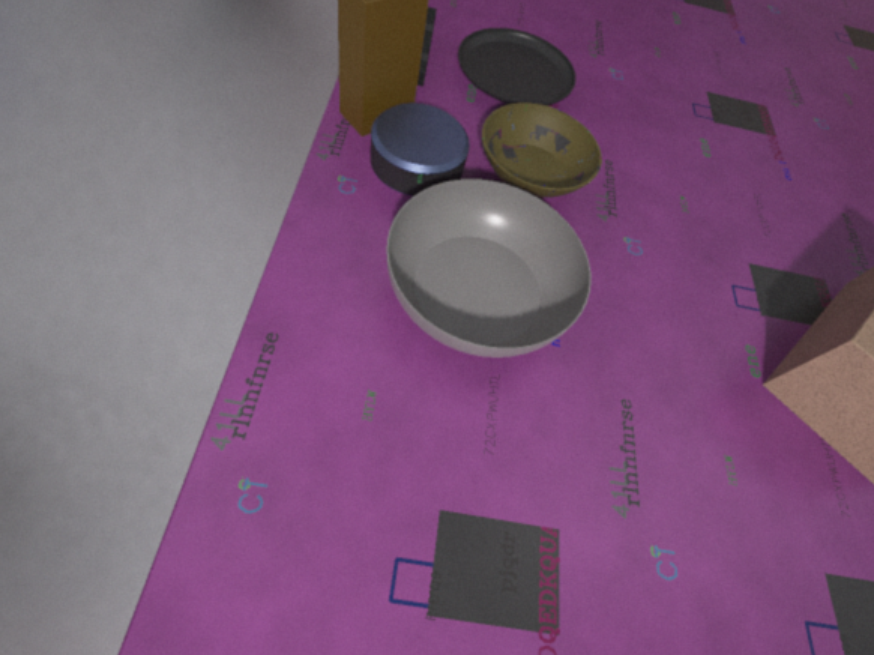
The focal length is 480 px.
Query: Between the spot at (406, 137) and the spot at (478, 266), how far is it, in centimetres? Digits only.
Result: 13
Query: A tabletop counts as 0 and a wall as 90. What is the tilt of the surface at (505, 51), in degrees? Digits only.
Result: 0
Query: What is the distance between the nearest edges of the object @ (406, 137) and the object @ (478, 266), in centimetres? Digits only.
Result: 3
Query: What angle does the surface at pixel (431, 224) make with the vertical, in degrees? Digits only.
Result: 42
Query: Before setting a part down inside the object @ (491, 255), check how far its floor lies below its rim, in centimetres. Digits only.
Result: 4
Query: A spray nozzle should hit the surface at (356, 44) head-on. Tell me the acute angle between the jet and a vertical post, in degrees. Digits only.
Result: 90
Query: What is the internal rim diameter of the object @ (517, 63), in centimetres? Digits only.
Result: 13
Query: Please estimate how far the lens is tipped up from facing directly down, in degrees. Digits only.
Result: 31
